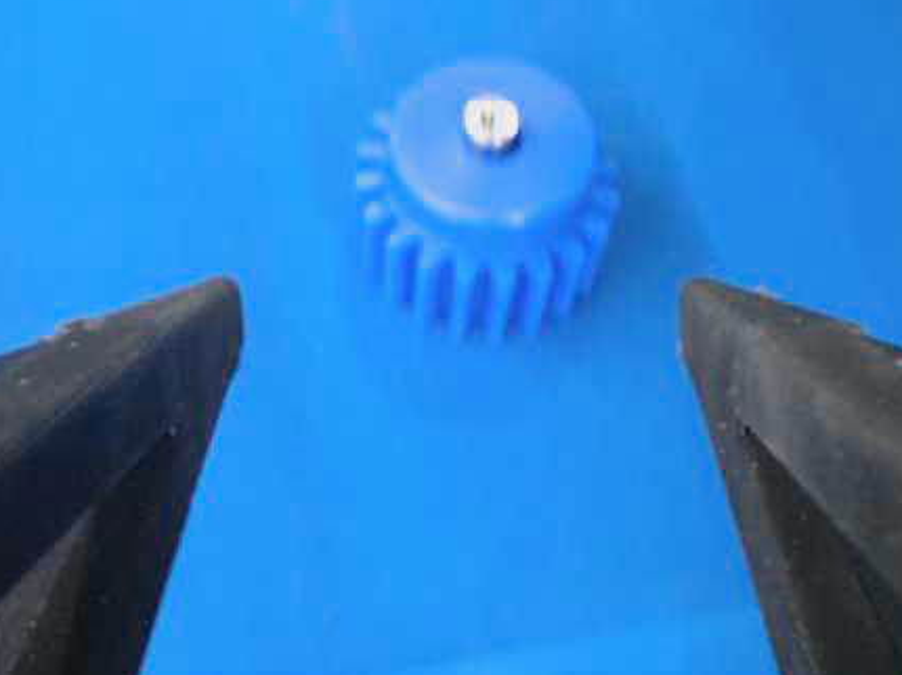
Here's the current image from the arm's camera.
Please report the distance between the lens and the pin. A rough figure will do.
Close to 313 mm.
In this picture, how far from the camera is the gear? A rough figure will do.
It's roughly 305 mm from the lens.
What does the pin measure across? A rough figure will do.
About 14 mm, judging by the image.
